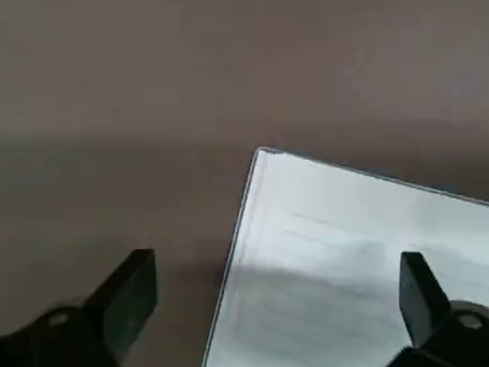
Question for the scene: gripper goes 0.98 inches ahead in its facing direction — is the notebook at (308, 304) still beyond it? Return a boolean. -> false
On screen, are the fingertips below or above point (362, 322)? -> above
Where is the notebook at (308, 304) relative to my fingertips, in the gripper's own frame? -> right 0.4 inches, down 1.0 inches and forward 0.4 inches
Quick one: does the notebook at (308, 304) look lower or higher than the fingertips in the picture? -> lower
